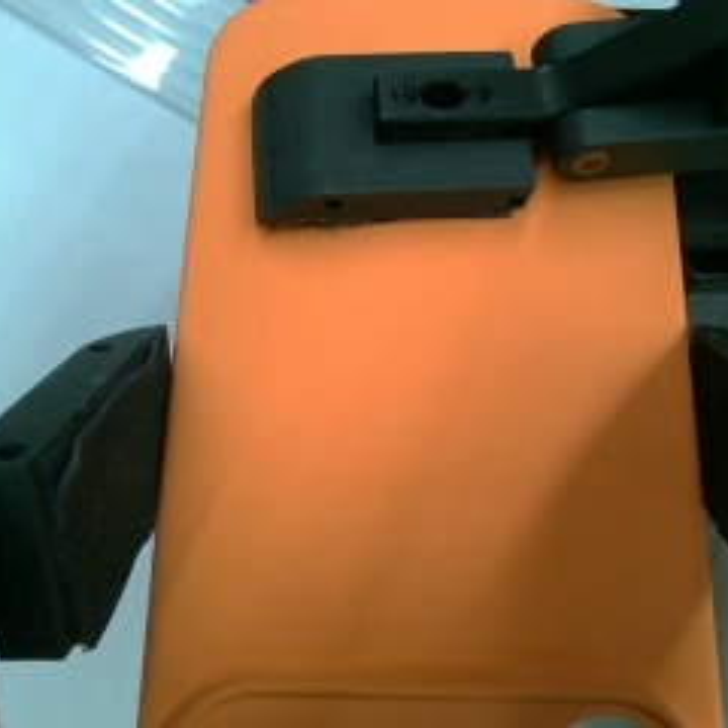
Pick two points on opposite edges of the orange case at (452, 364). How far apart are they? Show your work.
Physical size ≈ 6.8 cm
Edges: (177, 364), (687, 364)
Apparent size = 687 - 177 = 510 px
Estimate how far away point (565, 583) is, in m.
0.08
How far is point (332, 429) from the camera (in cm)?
8.4
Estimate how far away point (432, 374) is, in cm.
8.6
